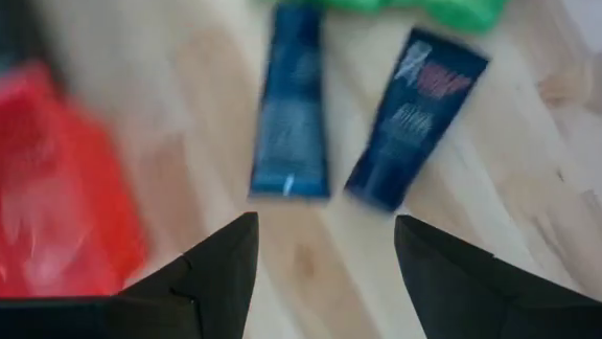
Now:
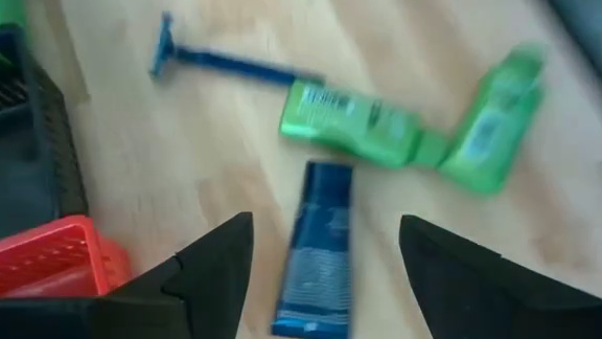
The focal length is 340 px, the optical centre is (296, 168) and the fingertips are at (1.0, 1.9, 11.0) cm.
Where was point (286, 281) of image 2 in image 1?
[260, 139]
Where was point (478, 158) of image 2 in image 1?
out of view
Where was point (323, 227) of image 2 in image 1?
[292, 74]
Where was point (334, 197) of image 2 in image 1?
[303, 37]
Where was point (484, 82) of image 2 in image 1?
out of view
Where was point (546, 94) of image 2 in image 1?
out of view
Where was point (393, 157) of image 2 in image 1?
out of view
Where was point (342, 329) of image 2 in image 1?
[319, 184]
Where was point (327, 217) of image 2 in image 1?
[296, 62]
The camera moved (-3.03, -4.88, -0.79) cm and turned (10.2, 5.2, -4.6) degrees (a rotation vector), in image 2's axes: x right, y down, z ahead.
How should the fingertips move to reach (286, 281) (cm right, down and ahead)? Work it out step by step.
In image 1: (260, 139)
Lens distortion: small
Without the rotation = (260, 139) rotated by (-10.2, -5.2, 4.6) degrees = (228, 196)
Disparity in y = 196 - 281 = -85 px
Pixels from centre = 196 - 168 = 28 px
Depth = (focal length × move down - pixels from centre × move ahead) / disparity = (340 × (-4.88) - 28 × (-0.79)) / (-85) = (-1659.2 - (-22.12)) / (-85) = -1637.08 / (-85) = 19.3 cm
Right of the camera = (x - centre x) × depth / focal length = (286 - 296) × 19.3 / 340 = -0.6 cm
Down from the camera = (y - centre y) × depth / focal length = (281 - 168) × 19.3 / 340 = 6.4 cm
From the fingertips = (right, down, depth) - fingertips = (-0.6, 6.4, 19.3) - (1.0, 1.9, 11.0) = (-1.6, 4.5, 8.3) cm
Between the fingers? no
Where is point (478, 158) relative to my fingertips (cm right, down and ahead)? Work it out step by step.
In image 1: out of view, so can't triangulate
Depth by eye ≈ 19.6 cm
Right of the camera = (x - centre x) × depth / focal length = (478 - 296) × 19.6 / 340 = 10.5 cm
Down from the camera = (y - centre y) × depth / focal length = (158 - 168) × 19.6 / 340 = -0.6 cm
From the fingertips = (right, down, depth) - fingertips = (10.5, -0.6, 19.6) - (1.0, 1.9, 11.0) = (9.5, -2.5, 8.6) cm
Between the fingers? no
